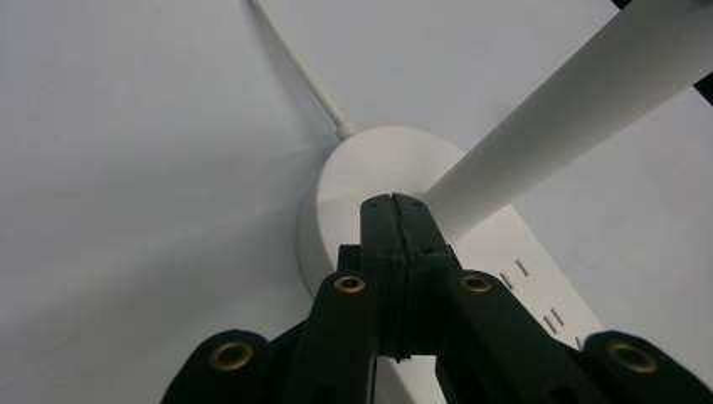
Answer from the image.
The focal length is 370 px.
| foreground pick, point (589, 71) vs point (340, 322) | Point (340, 322). |
| distance camera to the stem at (580, 108) | 86 mm. |
| point (179, 199) z-depth | 146 mm. |
| closer: point (118, 172) or point (399, 44) | Point (118, 172). |
| depth to point (105, 76) | 158 mm. |
| lens-to-point (562, 318) distance | 154 mm. |
| distance between the stem at (580, 108) and point (179, 199) | 139 mm. |
| measured distance point (340, 322) to point (118, 172) | 125 mm. |
